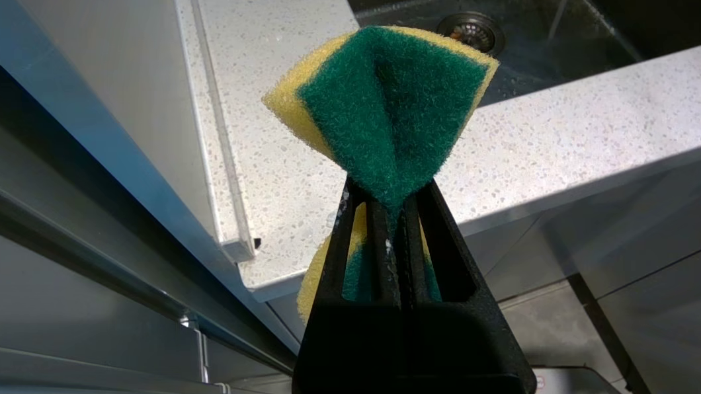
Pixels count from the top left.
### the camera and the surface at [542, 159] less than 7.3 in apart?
no

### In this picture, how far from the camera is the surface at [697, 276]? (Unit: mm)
749 mm

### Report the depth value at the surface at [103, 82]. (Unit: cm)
16.1 cm

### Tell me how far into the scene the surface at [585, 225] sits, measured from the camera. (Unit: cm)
52.1 cm

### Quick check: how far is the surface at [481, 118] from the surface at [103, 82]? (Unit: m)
0.308 m

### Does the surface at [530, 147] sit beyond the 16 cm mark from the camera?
yes

